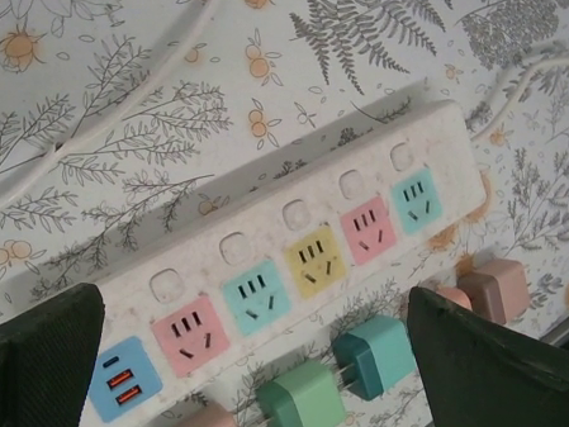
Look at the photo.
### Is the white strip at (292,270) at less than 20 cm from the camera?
Nope

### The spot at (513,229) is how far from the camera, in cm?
Maybe 41.9 cm.

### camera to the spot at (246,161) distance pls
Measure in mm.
303 mm, roughly.

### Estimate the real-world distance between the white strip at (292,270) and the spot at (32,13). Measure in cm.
Roughly 19.2 cm.

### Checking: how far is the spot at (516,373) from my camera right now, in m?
The camera is 0.089 m from the spot at (516,373).

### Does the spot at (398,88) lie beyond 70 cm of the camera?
Nope

